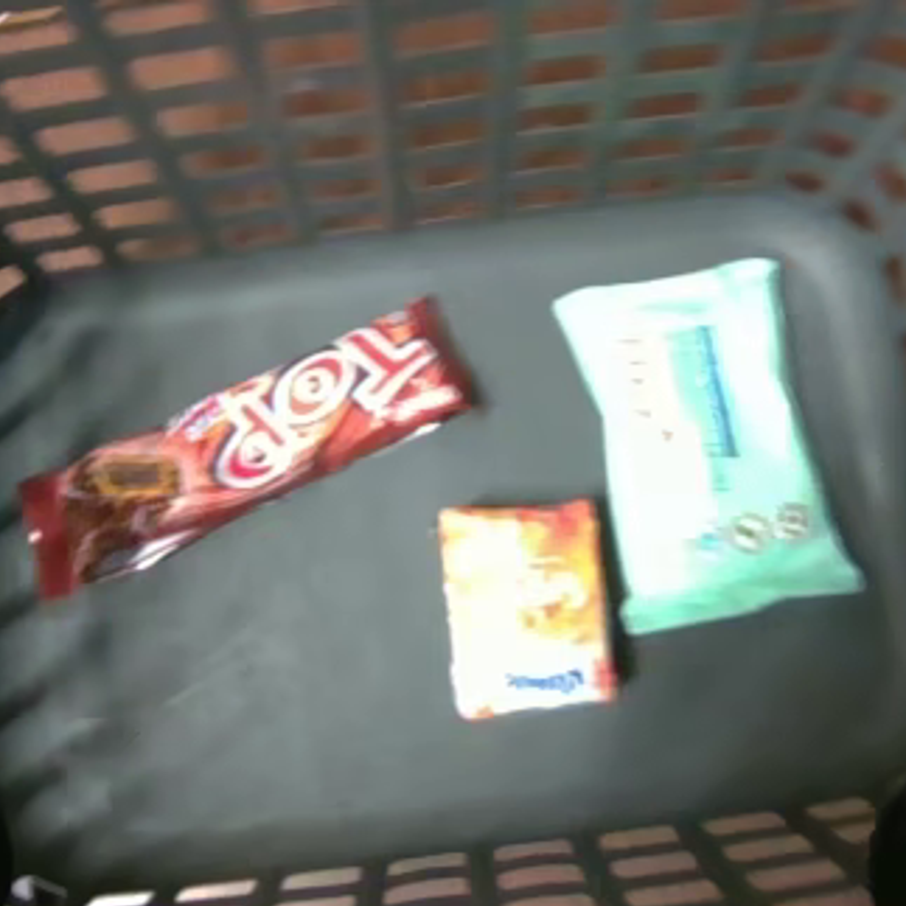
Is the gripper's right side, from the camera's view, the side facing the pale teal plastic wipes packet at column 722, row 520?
Yes.

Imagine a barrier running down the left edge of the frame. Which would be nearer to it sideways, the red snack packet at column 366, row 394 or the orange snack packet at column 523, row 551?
The red snack packet.

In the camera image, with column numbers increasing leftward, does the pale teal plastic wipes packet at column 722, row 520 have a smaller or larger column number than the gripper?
Smaller.

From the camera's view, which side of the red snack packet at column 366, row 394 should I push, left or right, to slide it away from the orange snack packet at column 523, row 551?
Right.

